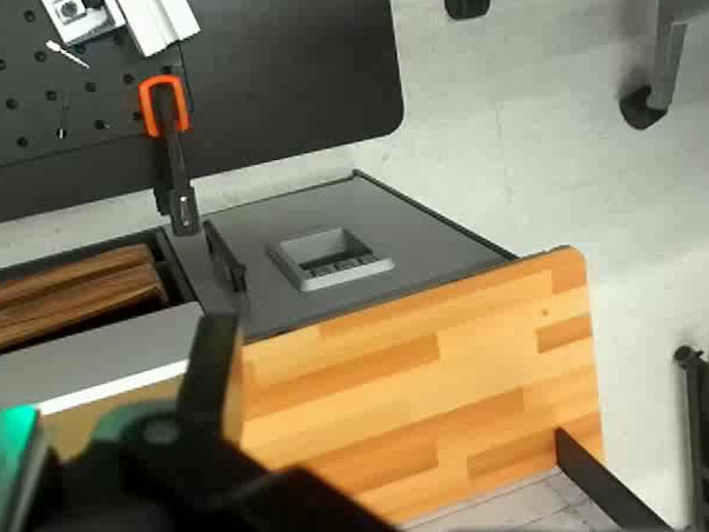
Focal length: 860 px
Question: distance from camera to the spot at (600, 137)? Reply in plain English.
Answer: Estimated at 1.46 m.

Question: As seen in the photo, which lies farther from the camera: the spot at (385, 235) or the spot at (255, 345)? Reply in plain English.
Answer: The spot at (385, 235) is the more distant one.

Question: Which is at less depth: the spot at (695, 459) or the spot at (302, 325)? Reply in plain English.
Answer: That's the spot at (302, 325).

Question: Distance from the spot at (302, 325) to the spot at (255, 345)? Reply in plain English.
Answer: I'd say 0.05 m.

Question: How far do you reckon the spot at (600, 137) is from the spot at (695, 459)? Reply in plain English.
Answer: The distance is about 0.68 m.

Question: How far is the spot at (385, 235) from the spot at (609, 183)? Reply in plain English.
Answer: It comes to 0.61 m.

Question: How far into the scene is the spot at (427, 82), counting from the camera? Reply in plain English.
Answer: It's roughly 1.35 m from the lens.

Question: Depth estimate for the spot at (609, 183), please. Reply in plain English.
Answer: 1.49 m or so.

